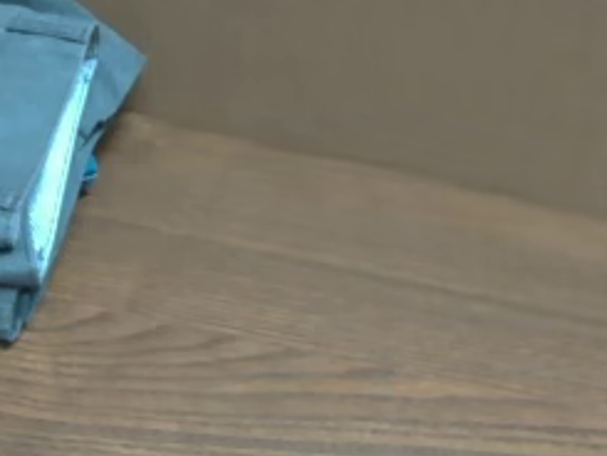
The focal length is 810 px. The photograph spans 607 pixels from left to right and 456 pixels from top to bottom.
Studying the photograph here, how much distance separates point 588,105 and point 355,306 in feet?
0.900

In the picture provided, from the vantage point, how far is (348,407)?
0.378m

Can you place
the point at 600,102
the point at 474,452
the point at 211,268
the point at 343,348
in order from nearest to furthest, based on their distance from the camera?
1. the point at 474,452
2. the point at 343,348
3. the point at 211,268
4. the point at 600,102

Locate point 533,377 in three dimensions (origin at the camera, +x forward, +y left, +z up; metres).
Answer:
(0.438, -0.121, -0.080)

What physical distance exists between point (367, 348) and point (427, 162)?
0.247m

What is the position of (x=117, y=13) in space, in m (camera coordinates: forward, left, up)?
(0.567, 0.134, 0.153)

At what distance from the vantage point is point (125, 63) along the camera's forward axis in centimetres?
53.8

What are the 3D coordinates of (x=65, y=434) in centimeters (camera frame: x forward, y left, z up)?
(31.7, 9.6, -8.3)

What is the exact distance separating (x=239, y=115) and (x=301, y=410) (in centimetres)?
29.8

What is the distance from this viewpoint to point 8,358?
34.6cm

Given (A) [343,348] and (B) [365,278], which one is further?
(B) [365,278]

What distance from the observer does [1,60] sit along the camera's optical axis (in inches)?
17.36

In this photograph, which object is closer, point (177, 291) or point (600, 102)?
point (177, 291)

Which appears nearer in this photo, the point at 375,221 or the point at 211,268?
the point at 211,268

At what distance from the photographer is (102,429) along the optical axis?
0.325 meters

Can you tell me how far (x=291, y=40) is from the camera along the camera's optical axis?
580mm

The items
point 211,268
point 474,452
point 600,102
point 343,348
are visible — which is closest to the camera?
point 474,452

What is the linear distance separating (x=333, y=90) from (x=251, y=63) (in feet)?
0.209

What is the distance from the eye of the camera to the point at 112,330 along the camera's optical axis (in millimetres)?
380

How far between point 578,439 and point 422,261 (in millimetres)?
154

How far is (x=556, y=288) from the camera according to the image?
1.746 feet

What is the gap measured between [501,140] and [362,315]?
0.240 metres

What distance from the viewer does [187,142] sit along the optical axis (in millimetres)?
587
